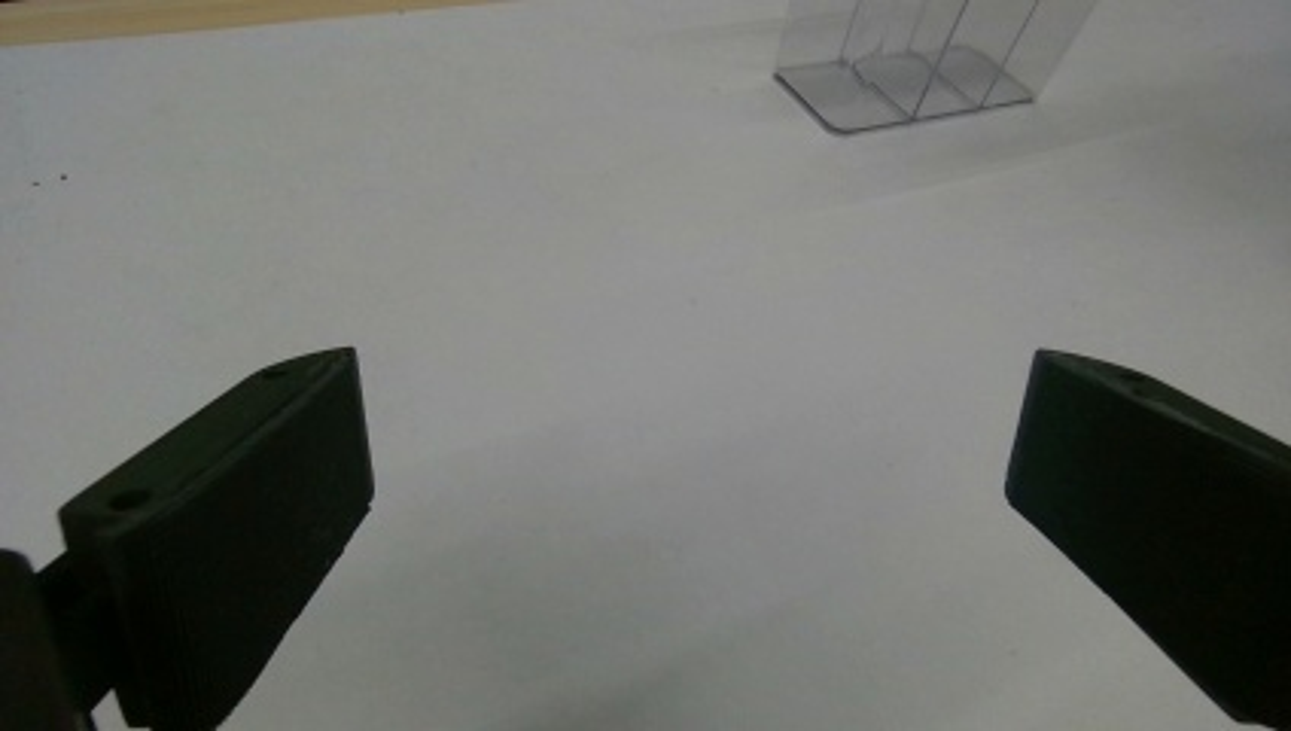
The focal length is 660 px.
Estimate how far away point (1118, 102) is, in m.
0.342
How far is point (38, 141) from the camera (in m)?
0.242
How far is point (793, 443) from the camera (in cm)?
19.4
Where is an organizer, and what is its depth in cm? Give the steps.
Pixel: (890, 62)
Opposite edges: (777, 67), (1055, 67)
Span in pixels = 1055 - 777 = 278 px
Physical span ~ 13.2 cm
Depth = focal length * physical span / span in pixels = 660 * 13.2 / 278 = 31.3 cm
